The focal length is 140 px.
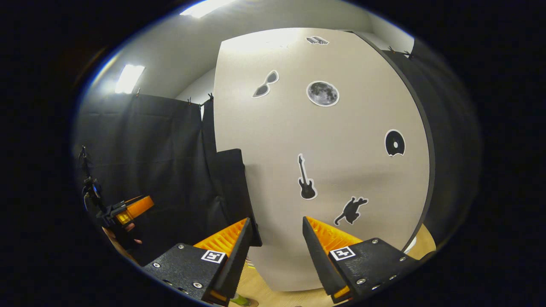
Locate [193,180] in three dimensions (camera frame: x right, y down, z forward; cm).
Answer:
(-64.8, 21.2, 94.6)

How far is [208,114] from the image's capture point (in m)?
1.10

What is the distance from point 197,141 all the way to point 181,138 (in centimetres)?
15.3

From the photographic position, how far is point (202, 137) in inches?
42.77

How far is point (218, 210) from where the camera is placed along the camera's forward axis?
991 millimetres

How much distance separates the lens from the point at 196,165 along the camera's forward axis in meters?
0.99

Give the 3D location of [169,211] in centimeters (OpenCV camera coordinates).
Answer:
(-79.6, 47.0, 73.1)

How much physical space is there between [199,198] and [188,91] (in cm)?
232.8

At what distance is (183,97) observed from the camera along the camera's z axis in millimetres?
2008

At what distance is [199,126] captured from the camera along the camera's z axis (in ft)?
3.68

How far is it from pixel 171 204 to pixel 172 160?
39.8 cm

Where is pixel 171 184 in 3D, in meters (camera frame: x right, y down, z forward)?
(-0.793, 0.241, 0.814)

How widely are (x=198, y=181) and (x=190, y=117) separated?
2.233 feet

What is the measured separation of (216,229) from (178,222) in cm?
33.2

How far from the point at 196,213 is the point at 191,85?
8.434 ft

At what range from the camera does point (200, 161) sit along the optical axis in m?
1.03

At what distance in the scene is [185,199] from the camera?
0.87m

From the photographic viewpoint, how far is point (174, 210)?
2.507 ft
